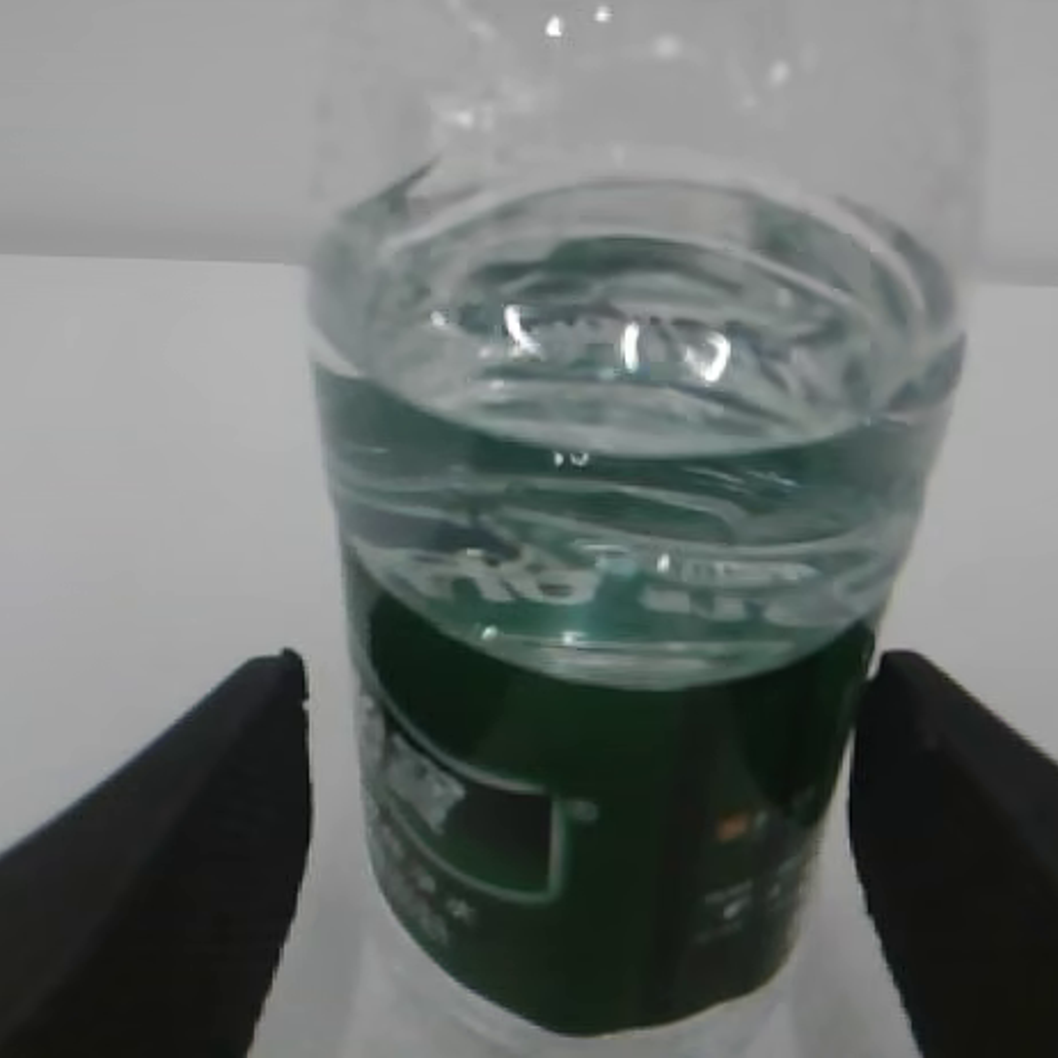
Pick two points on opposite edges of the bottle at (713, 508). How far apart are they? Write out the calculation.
Actual size ≈ 12.8 cm
Endpoints: (335, 508), (921, 508)
Size in pixels = 921 - 335 = 586 px
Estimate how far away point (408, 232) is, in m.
0.341
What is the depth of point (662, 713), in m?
0.096
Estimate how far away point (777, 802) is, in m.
0.108
